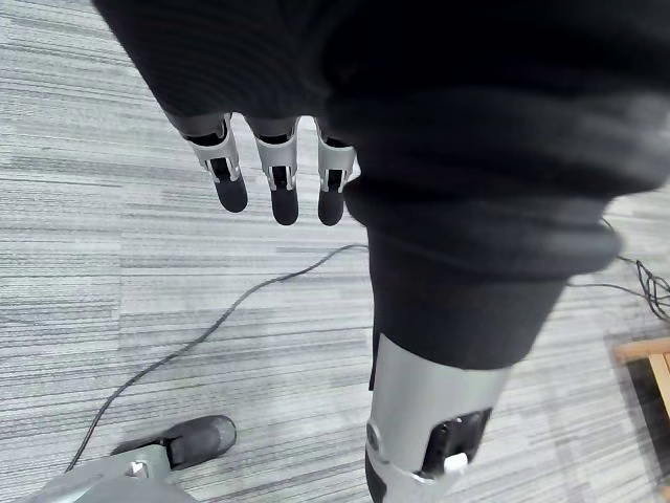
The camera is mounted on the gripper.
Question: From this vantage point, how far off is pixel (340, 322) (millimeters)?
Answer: Approximately 660 millimetres.

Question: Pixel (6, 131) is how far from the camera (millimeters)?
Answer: Approximately 572 millimetres.

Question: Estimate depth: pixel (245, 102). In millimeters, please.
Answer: Approximately 75 millimetres.

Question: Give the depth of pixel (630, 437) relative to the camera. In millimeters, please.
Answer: Approximately 852 millimetres.

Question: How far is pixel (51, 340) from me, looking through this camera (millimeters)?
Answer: Approximately 516 millimetres.

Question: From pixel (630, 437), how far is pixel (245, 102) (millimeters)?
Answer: Approximately 1239 millimetres.

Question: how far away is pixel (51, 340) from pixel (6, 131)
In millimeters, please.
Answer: Approximately 399 millimetres.

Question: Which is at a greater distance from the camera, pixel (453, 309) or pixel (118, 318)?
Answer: Pixel (118, 318).

